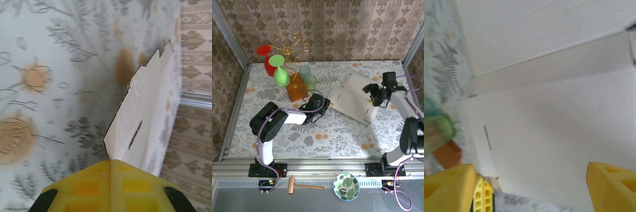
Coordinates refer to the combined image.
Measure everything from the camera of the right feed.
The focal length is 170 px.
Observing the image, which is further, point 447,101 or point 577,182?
point 447,101

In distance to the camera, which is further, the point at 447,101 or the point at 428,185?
the point at 447,101

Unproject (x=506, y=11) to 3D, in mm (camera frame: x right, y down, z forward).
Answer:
(-29, -117, 213)

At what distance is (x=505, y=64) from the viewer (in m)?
0.242

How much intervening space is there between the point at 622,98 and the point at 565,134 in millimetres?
70

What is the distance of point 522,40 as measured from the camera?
0.212m

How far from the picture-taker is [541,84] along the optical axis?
0.204 m

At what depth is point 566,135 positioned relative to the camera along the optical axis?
197mm

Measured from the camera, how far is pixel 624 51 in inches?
5.95

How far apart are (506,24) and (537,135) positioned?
0.477 ft

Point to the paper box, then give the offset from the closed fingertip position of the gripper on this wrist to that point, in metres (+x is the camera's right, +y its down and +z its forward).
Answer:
[554, 123], offset (0.028, -0.015, 0.105)

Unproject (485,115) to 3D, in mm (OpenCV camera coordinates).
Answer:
(-64, 14, 247)

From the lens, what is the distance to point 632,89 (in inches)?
6.17

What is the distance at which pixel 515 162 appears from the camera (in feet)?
0.780

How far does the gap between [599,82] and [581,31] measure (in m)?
0.053

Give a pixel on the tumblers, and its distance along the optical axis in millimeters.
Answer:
(426, 133), 343 millimeters

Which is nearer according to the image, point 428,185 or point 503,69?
point 428,185

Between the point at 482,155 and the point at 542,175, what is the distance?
105 millimetres

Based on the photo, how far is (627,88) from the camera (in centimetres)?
15.9
